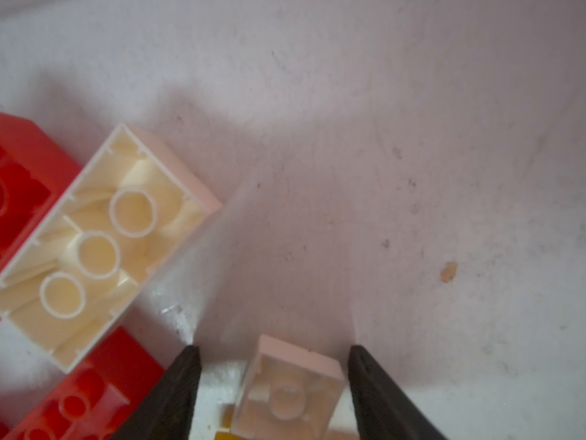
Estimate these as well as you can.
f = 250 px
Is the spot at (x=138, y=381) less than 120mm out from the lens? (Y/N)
Y.

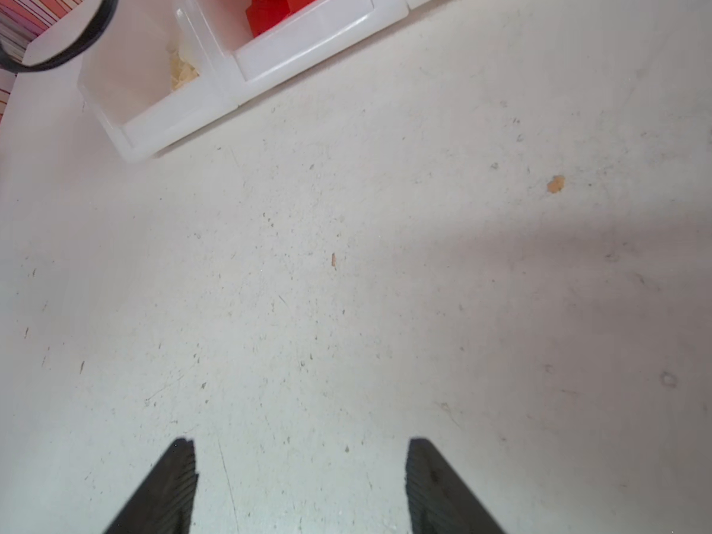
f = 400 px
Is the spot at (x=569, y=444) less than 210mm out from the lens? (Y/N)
Y.

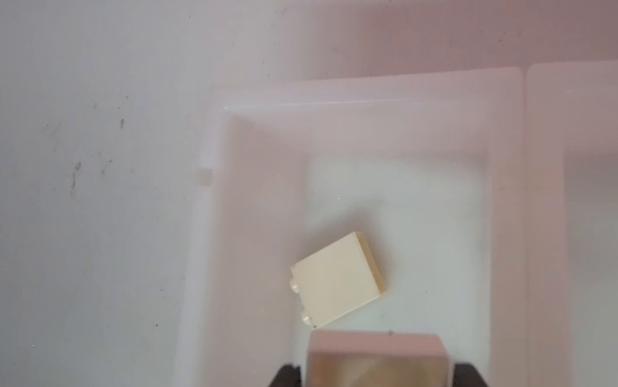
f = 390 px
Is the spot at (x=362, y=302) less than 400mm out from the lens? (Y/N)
Y.

